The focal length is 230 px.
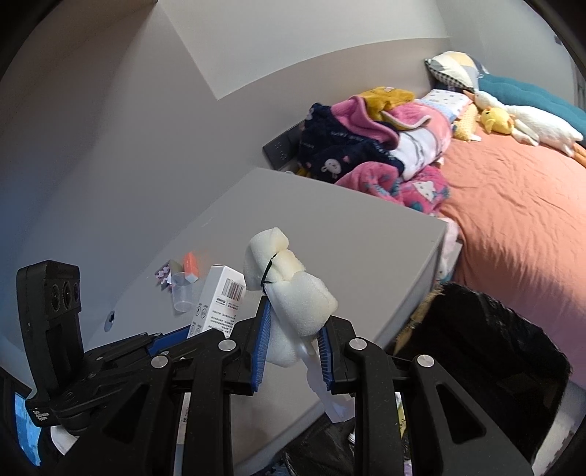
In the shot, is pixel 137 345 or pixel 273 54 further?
pixel 273 54

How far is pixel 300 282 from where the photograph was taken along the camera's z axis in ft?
0.356

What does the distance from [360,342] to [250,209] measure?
0.407m

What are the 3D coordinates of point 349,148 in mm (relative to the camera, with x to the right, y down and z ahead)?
(130, -227, 477)

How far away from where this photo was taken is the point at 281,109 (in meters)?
0.555

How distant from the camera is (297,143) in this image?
0.623 metres

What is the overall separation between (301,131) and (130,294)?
2.168ft

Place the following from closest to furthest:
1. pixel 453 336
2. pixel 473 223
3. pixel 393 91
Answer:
1. pixel 453 336
2. pixel 473 223
3. pixel 393 91

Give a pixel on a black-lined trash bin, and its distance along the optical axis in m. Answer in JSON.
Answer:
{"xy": [473, 352], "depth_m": 0.289}

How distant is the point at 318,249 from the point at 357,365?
247mm

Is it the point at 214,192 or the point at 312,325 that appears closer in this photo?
the point at 312,325

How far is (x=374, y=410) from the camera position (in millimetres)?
47

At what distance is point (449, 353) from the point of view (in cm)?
33.7

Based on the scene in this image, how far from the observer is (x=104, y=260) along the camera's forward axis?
0.407 m

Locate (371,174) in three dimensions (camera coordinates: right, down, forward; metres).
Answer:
(0.156, -0.145, 0.420)

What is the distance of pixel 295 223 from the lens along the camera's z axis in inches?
14.53

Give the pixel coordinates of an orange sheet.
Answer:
(513, 205)

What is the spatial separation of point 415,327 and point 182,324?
0.377 m

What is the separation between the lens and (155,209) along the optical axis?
1.501 feet
